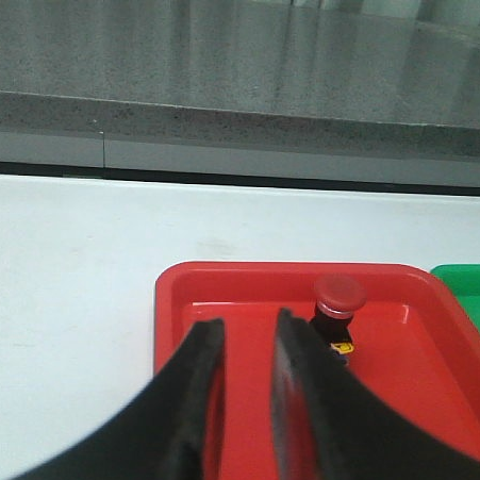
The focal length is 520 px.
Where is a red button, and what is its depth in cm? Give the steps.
Position in the image: (341, 295)
Endpoints: (321, 276), (353, 311)
Span in the image = sqrt((353 - 321)^2 + (311 - 276)^2) = 47 px
True span: about 3.6 cm
Distance = focal length * true span / span in the image = 520 * 3.6 / 47 = 39.8 cm
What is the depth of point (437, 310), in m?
0.465
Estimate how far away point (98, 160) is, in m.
0.622
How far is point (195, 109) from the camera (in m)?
0.589
